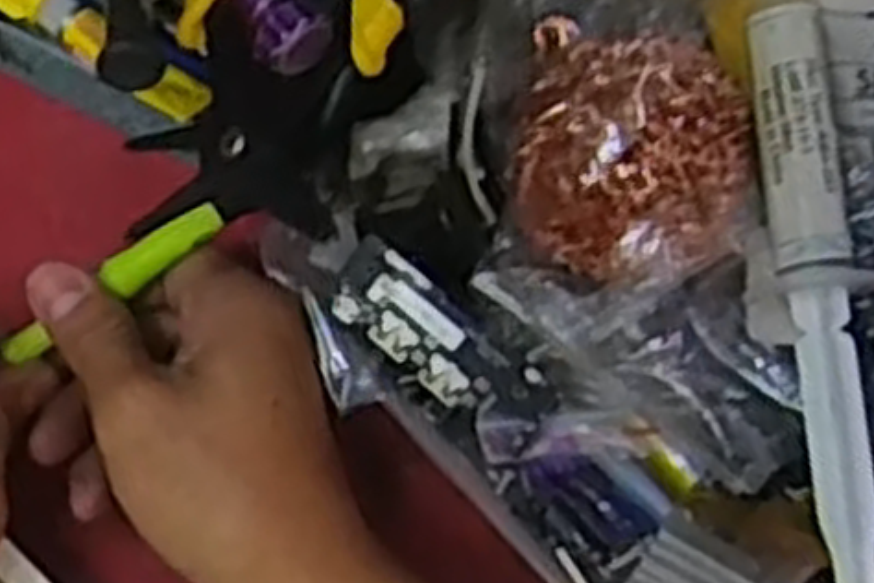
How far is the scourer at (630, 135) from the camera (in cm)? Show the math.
Opposite edges: (631, 34), (630, 285)
Actual size ≈ 6.3 cm
Size in pixels = √((631 - 630)² + (285 - 34)²) = 251 px
Focal length ≈ 1480 px
Depth = focal length · actual size / size in pixels = 1480 · 6.3 / 251 = 37.1 cm
